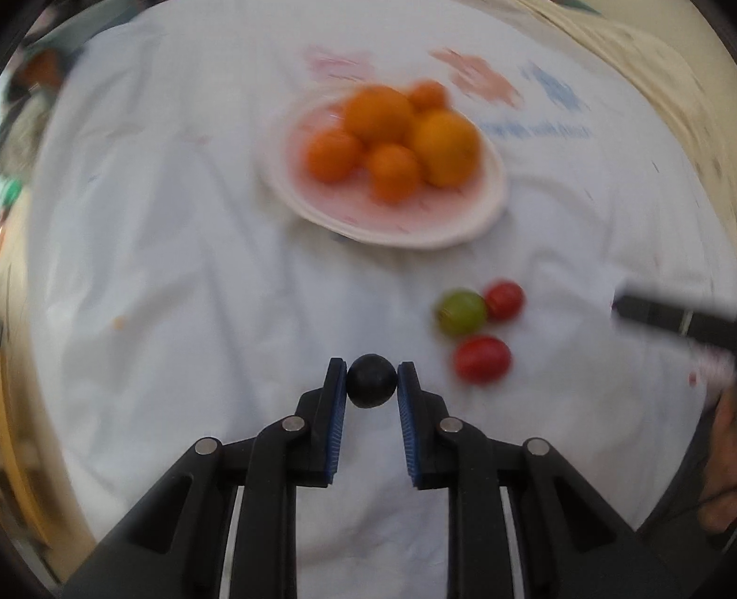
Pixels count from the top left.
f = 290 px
camera-to-pink plate at column 462, row 224 distance: 19.5 centimetres.
less depth (the small dark round fruit at column 372, row 380 vs the surface at column 214, row 299): The small dark round fruit at column 372, row 380.
the green tomato at column 460, row 312 camera distance: 17.8 centimetres.
the surface at column 265, row 283/the surface at column 345, row 516 closer to camera: The surface at column 345, row 516.
